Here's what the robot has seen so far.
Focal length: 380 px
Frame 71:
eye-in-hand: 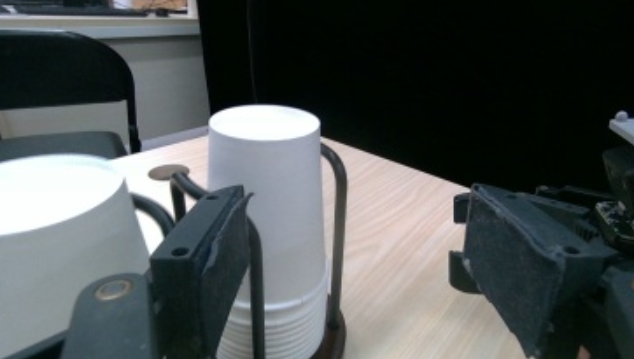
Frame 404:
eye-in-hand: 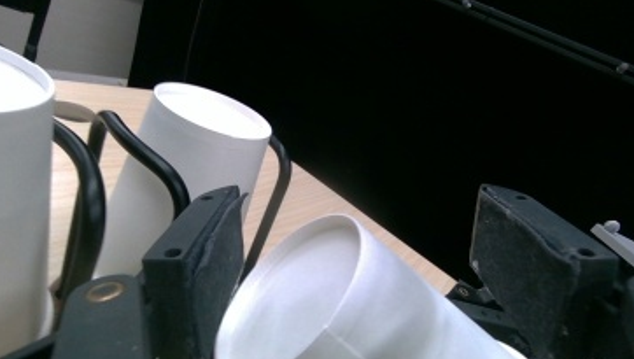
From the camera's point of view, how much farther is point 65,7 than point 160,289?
51.0 inches

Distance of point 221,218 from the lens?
3.4 inches

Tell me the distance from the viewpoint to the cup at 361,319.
3.4 inches

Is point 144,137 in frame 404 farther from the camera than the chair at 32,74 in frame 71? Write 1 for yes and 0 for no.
0

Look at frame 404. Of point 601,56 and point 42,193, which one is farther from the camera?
Point 601,56

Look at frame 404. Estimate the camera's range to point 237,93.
55.2 inches

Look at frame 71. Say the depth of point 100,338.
2.2 inches

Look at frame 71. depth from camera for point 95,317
2.4 inches

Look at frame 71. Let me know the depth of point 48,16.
52.1 inches

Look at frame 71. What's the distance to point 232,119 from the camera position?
7.3 inches

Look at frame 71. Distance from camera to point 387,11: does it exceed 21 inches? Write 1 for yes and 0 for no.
1

